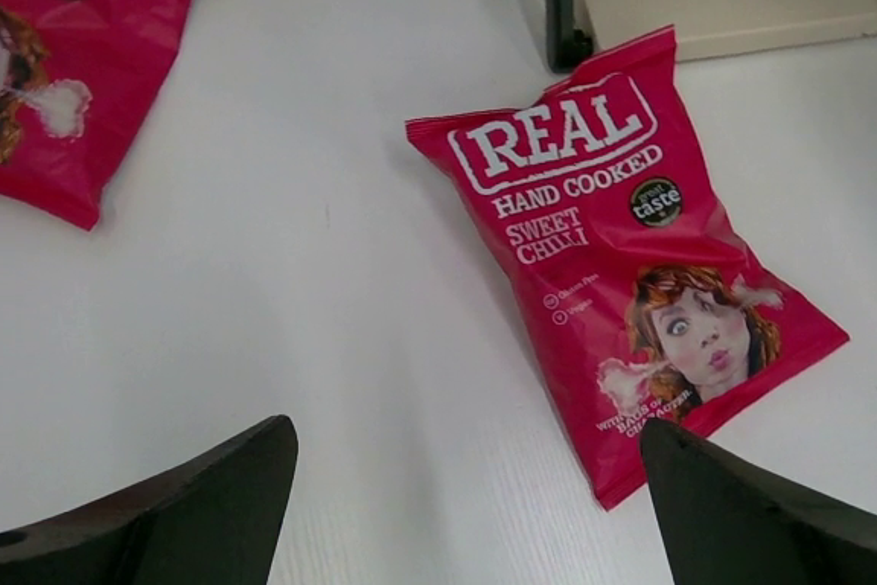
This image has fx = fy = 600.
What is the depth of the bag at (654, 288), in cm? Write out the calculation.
Physical span ≈ 23.5 cm
Endpoints: (550, 89), (724, 421)
Span in pixels = √((724 − 550)² + (421 − 89)²) = 375 px
Depth = focal length × physical span / span in pixels = 600 × 23.5 / 375 = 37.6 cm
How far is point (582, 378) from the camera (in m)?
0.348
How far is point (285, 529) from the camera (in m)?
0.350
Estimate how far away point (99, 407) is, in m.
0.353
